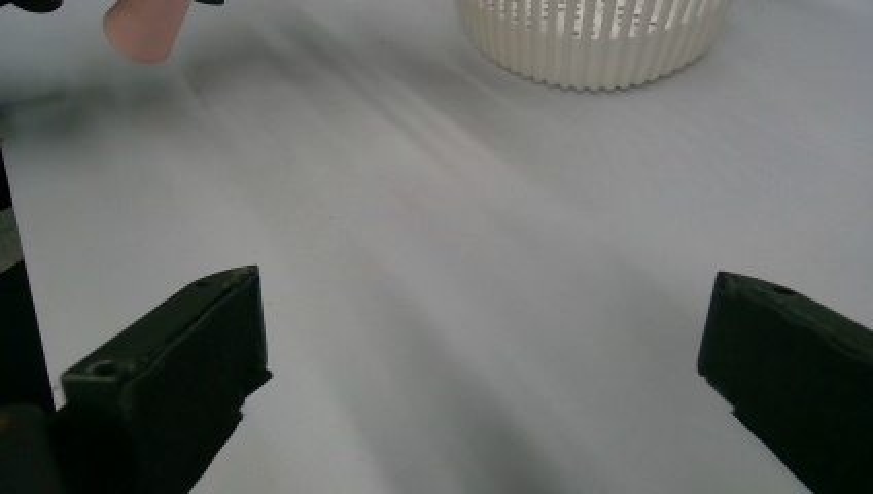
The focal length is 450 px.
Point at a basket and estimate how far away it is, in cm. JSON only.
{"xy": [571, 44], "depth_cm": 20.5}
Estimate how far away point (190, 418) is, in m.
0.06
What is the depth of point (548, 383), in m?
0.15
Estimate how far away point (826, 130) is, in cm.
19.1
